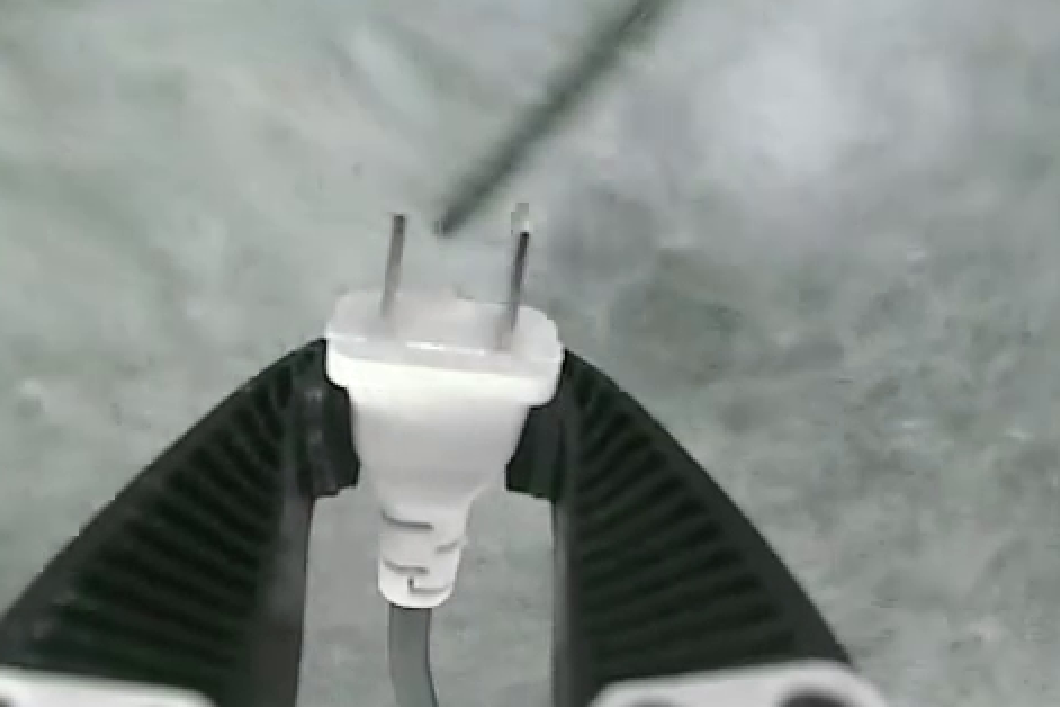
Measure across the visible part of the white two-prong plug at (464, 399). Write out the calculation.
Actual size ≈ 2.4 cm
Endpoints: (354, 426), (557, 378)
Size in pixels = sqrt((557 - 354)^2 + (426 - 378)^2) = 209 px
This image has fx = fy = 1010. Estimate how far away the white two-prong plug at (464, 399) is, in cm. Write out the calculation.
Depth = focal length * actual size / size in pixels = 1010 * 2.4 / 209 = 11.6 cm
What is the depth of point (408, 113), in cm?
15.7
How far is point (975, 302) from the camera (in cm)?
17.4
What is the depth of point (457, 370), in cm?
11.2
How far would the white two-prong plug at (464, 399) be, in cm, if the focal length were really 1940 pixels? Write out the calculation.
Depth = focal length * actual size / size in pixels = 1940 * 2.4 / 209 = 22.3 cm
